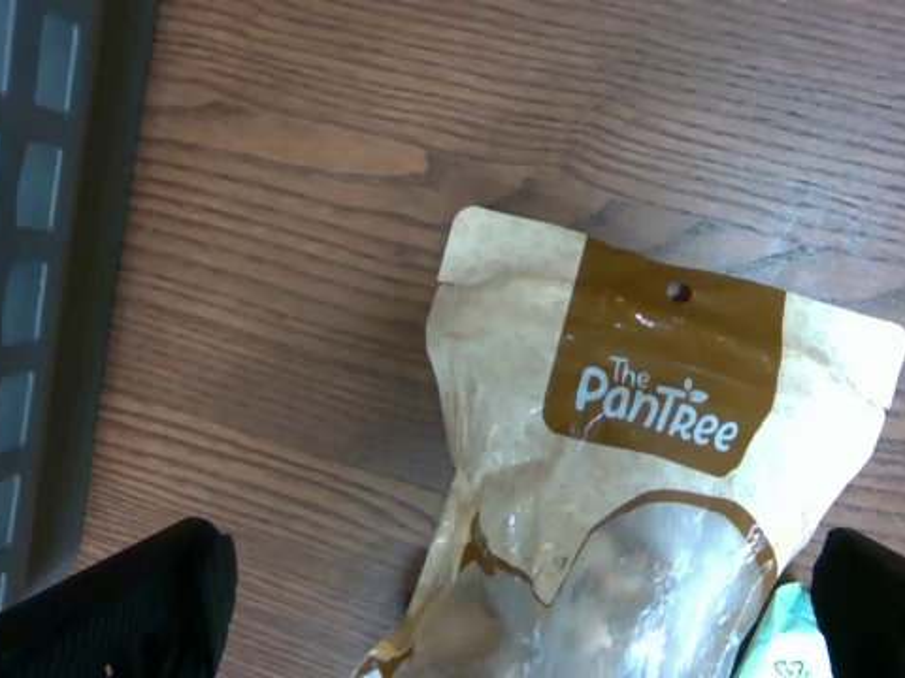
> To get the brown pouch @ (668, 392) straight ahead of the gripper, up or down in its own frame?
down
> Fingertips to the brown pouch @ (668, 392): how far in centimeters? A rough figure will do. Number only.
10
